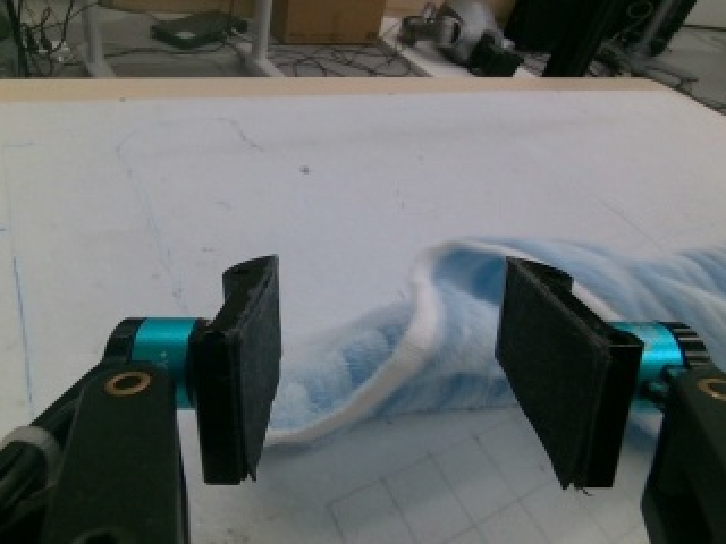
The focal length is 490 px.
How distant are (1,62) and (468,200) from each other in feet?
4.74

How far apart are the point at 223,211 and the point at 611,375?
0.20 meters

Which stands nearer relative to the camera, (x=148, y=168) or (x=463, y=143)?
(x=148, y=168)

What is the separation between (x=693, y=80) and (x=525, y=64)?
1515 mm

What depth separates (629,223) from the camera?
32.8 centimetres

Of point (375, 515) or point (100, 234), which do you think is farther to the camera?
point (100, 234)

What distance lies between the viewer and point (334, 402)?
0.541 ft

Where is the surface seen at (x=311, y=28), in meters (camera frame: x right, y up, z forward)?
(-0.216, 1.028, 2.051)

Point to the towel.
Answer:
(407, 366)

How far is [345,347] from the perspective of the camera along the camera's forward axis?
7.03 inches

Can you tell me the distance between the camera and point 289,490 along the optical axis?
0.14 metres

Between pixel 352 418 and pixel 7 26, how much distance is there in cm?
150.5

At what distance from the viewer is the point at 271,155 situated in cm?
28.1

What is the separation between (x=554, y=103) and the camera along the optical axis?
48.4 centimetres

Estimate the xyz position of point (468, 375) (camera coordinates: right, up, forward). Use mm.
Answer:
(36, -36, 172)

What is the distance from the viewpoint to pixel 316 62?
1.99 meters

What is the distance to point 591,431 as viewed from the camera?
2.84 inches
